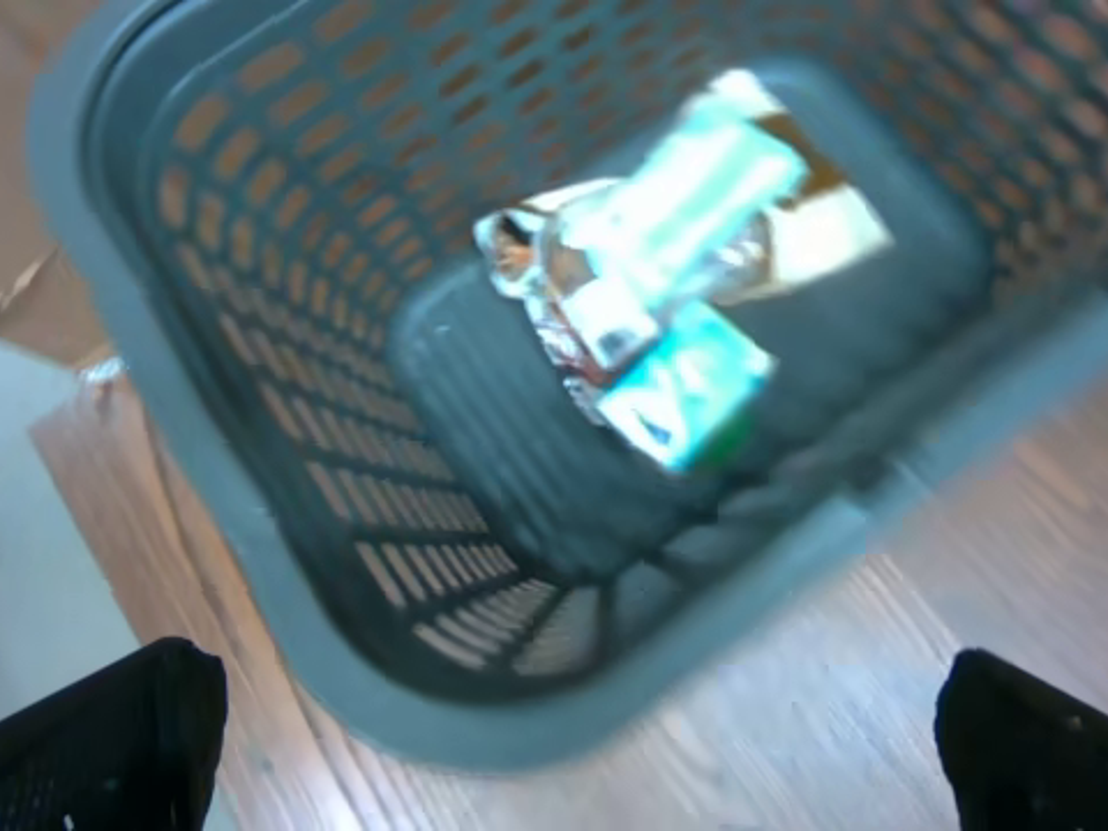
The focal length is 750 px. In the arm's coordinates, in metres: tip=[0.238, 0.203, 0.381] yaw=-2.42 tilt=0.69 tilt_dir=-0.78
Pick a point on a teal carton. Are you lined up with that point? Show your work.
Teal carton: at (675, 402)
Where the gripper would land, going straight down: (605, 614)
Error right in the picture ≈ 0.035 m
Error up in the picture ≈ 0.101 m
Picture right, in the arm's axes = (cos(yaw), sin(yaw)) = (cos(-2.42), sin(-2.42)) = (-0.751, -0.661)
Picture up, in the arm's axes = (-sin(yaw), cos(yaw)) = (0.661, -0.751)
Move = error right × picture right + error up × picture up = 0.035 × (-0.751, -0.661) + 0.101 × (0.661, -0.751) = (0.040, -0.099) m
Goal = tip + move = (0.238, 0.203) + (0.040, -0.099) = (0.278, 0.104) m
Distance to move = √(0.040² + (-0.099)²) = 0.107 m
Lined up (within 0.02 m)? 0.107 ≥ 0.02, so no
